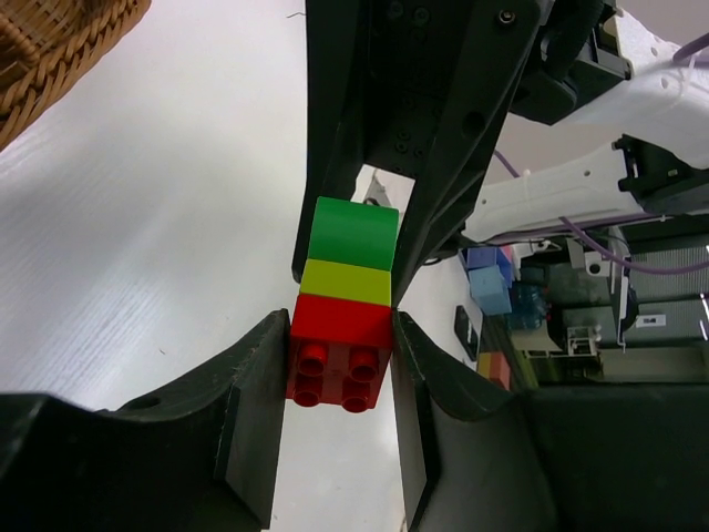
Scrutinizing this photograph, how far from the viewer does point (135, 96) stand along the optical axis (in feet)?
1.155

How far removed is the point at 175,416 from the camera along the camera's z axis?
0.198ft

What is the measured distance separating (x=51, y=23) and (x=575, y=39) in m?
0.335

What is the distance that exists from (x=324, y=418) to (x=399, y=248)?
39.6cm

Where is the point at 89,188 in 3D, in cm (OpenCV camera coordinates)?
(-19.4, -5.6, 31.0)

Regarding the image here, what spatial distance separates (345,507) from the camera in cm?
52.6

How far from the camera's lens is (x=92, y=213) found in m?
0.310

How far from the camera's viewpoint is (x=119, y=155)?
0.334 m

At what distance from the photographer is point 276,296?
474 millimetres

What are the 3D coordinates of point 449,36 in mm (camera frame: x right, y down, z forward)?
(34, -86, 162)

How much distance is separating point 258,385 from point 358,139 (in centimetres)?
13.5

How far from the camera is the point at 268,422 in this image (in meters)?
0.111

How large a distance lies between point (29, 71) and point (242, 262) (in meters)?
0.232

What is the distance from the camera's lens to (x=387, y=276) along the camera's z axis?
0.522ft

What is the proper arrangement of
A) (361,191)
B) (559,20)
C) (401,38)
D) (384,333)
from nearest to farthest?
(384,333) < (401,38) < (559,20) < (361,191)

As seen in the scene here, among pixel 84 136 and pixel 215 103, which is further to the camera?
pixel 215 103

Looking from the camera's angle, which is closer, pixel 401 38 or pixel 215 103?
pixel 401 38
